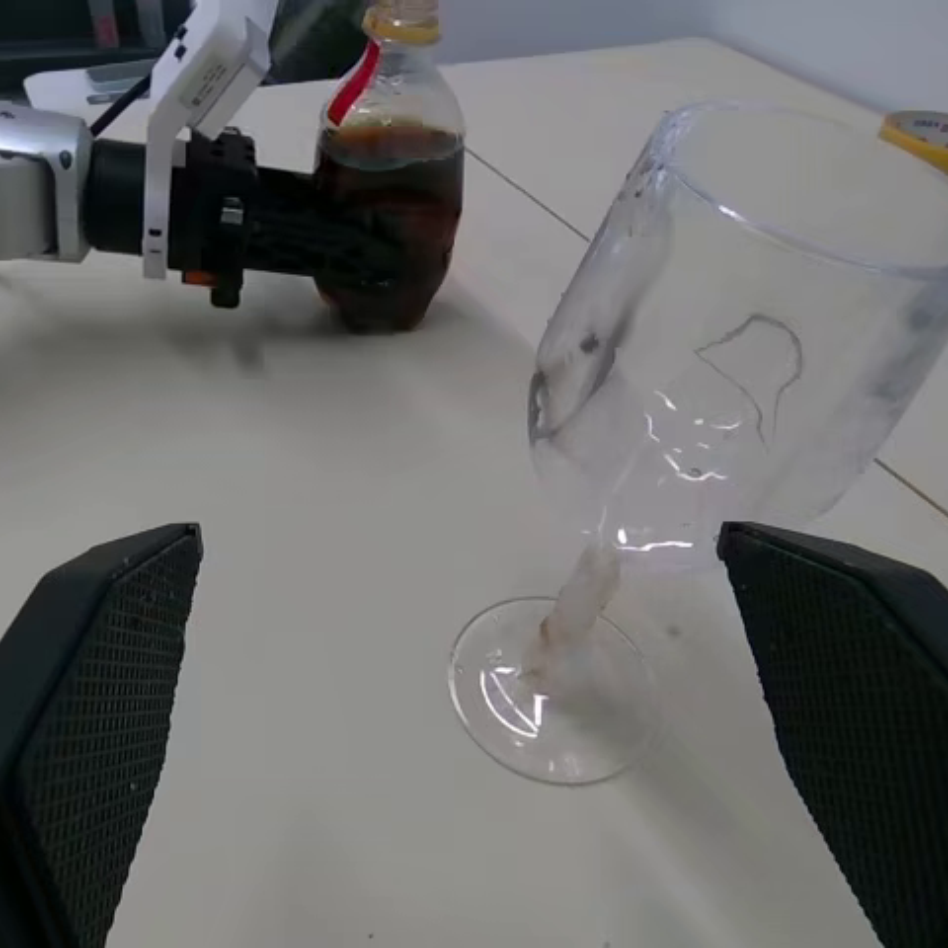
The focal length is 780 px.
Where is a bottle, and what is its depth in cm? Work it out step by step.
Location: (394, 129)
Opposite edges: (316, 166), (463, 166)
Size in the image = 463 - 316 = 147 px
True size ~ 6.4 cm
Depth = focal length * true size / size in the image = 780 * 6.4 / 147 = 34.0 cm
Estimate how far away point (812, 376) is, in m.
0.123
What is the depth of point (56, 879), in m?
0.061
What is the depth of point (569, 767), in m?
0.228
